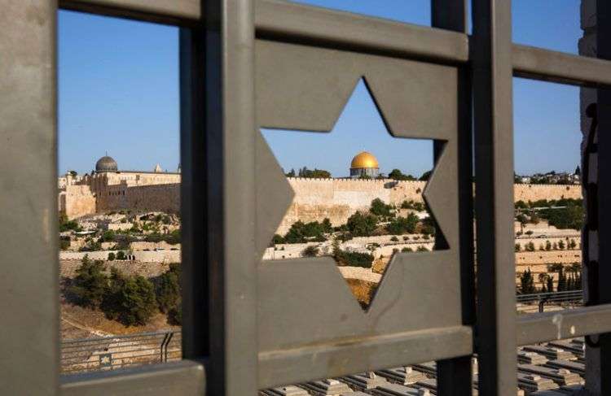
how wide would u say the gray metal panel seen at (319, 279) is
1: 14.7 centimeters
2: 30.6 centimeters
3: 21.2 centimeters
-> 3
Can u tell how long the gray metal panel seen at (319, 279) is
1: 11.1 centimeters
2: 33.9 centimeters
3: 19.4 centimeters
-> 2
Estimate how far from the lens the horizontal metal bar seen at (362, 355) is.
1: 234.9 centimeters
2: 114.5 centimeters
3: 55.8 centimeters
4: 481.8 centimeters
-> 2
